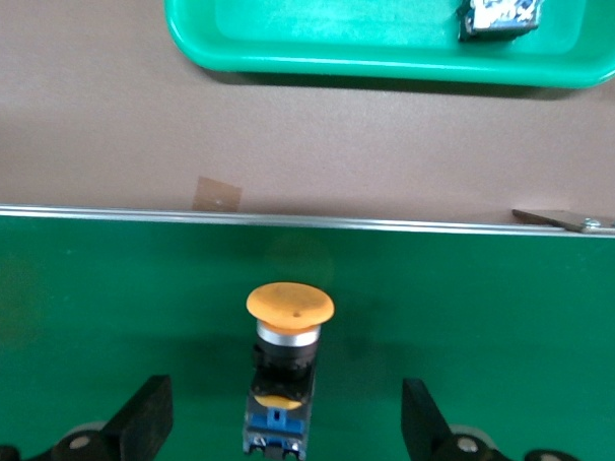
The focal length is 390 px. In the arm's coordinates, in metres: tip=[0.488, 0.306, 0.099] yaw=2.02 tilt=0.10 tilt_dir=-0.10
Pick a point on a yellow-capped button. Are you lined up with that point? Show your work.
Yellow-capped button: pixel (285, 366)
Spot straight below the gripper: (290, 388)
Offset right in the picture ≈ -0.003 m
Offset up in the picture ≈ 0.008 m
Picture right, in the arm's axes = (cos(yaw), sin(yaw)) = (cos(2.02), sin(2.02)) = (-0.434, 0.901)
Picture up, in the arm's axes = (-sin(yaw), cos(yaw)) = (-0.901, -0.434)
Move = offset right · picture right + offset up · picture up = -0.003 · (-0.434, 0.901) + 0.008 · (-0.901, -0.434) = (-0.006, -0.006) m
Goal = tip + move = (0.488, 0.306) + (-0.006, -0.006) = (0.482, 0.300) m
Length of the move = √((-0.006)² + (-0.006)²) = 0.008 m
Lined up (within 0.02 m)? 0.008 < 0.02, so yes
